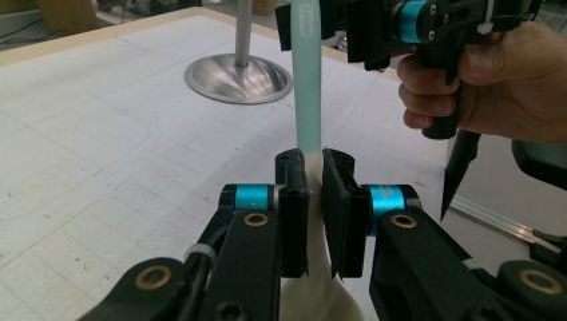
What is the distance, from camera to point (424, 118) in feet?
0.688

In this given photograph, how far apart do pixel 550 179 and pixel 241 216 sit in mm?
332

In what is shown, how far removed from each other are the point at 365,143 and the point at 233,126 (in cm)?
15.0

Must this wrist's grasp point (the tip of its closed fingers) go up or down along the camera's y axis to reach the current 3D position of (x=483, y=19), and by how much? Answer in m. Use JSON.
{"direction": "up", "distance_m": 0.080}

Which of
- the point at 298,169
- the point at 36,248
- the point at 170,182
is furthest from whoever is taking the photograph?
the point at 170,182

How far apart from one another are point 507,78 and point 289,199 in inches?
6.86

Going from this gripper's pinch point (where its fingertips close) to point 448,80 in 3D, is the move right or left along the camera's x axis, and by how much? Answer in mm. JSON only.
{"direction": "right", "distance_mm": 94}

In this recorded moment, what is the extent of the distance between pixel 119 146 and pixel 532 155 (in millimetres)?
395

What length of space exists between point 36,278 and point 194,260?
0.592 feet

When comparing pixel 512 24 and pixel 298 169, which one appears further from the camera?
pixel 512 24

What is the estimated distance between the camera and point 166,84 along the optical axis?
0.363 metres

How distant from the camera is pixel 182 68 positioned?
1.317 ft

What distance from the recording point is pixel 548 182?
275mm

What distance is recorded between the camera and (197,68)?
0.398m

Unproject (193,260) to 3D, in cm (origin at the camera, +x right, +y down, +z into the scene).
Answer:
(-1.9, 2.1, 6.2)

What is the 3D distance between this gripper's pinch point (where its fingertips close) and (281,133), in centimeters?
21.2

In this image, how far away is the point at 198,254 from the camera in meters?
0.064

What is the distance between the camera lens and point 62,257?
0.187 m

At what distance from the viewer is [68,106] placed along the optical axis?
0.304 meters

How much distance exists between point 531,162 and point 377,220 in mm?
294

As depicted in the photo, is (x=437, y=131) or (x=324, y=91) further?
(x=324, y=91)

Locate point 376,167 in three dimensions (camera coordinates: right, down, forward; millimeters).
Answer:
(96, 8, 300)

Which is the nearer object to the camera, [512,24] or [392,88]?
[512,24]

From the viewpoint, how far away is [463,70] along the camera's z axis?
17.5 centimetres

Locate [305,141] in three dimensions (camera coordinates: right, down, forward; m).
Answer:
(0.008, -0.007, 0.101)

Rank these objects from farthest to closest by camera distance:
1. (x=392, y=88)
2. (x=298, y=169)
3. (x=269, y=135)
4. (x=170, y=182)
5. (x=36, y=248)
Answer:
(x=392, y=88), (x=269, y=135), (x=170, y=182), (x=36, y=248), (x=298, y=169)

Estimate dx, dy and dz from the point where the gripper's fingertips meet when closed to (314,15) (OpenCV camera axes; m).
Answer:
(0.005, -0.074, 0.019)
